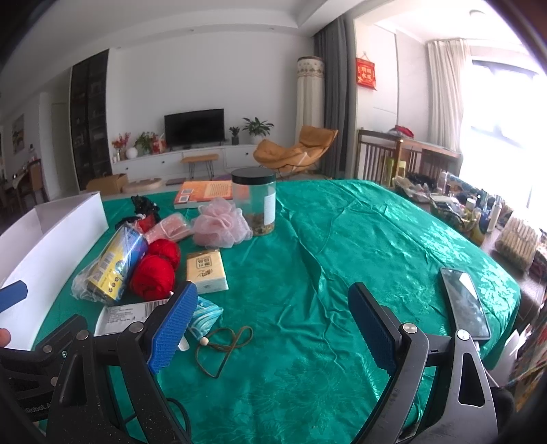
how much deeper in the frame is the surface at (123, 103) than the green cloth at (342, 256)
The surface at (123, 103) is farther by 1.83 m.
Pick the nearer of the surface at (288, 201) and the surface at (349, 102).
The surface at (288, 201), it seems.
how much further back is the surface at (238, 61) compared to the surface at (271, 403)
Something like 2.16 m.
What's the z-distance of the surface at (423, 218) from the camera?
I'd say 0.48 m.
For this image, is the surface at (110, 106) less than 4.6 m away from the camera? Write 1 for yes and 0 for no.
1
